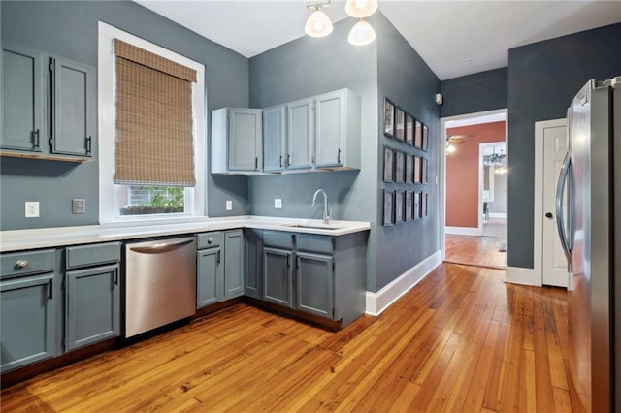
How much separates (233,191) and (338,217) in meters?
1.47

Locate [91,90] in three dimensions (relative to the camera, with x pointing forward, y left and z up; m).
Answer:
(2.32, 1.70, 0.90)

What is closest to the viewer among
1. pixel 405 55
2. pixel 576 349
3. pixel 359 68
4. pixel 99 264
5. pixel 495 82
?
pixel 576 349

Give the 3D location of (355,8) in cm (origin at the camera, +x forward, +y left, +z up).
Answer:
(208, -31, 138)

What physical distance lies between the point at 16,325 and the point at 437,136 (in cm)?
529

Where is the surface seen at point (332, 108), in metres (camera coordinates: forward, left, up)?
(2.85, -0.21, 0.94)

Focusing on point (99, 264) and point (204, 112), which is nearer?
point (99, 264)

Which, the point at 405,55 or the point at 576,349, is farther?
the point at 405,55

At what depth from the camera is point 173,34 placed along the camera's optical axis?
126 inches

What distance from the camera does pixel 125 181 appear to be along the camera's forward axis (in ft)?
9.18

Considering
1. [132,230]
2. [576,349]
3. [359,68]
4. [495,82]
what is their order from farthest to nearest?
[495,82], [359,68], [132,230], [576,349]

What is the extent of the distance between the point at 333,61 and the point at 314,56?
0.27 meters

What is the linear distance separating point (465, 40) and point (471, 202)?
530 centimetres

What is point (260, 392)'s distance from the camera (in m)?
1.80

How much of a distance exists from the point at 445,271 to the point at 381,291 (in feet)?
6.43

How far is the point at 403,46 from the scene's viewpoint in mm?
3551

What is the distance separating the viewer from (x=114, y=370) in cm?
201

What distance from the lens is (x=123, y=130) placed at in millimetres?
2789

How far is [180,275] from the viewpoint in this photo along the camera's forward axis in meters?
2.58

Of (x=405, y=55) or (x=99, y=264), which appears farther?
(x=405, y=55)

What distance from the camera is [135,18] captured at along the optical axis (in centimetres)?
287

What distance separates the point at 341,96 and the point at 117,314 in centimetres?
258

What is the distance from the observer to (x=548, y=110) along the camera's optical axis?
378cm
